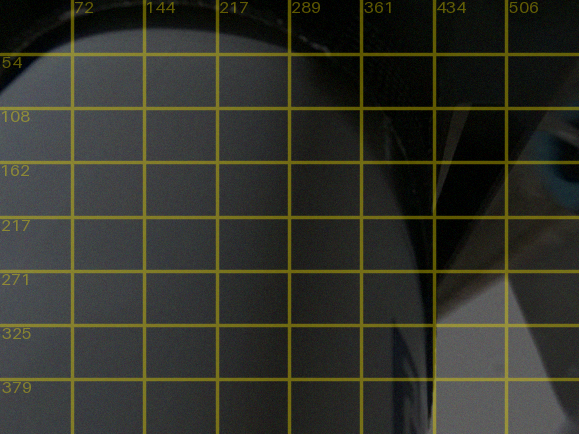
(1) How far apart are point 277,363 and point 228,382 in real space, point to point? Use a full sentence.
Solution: The distance separating point 277,363 and point 228,382 is roughly 0.4 centimetres.
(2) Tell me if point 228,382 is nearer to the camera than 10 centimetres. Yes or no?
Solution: Yes
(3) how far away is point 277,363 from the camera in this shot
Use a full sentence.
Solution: In camera coordinates, point 277,363 has a depth of 4.9 centimetres.
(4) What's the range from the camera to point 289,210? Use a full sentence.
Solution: Point 289,210 sits 5.9 centimetres from the camera.
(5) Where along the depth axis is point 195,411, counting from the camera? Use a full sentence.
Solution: The depth of point 195,411 is 4.5 centimetres.
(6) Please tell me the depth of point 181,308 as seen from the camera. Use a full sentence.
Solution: The distance between the lens and point 181,308 is 5.0 centimetres.
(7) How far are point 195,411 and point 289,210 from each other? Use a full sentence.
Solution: The actual distance between point 195,411 and point 289,210 is close to 2.2 centimetres.
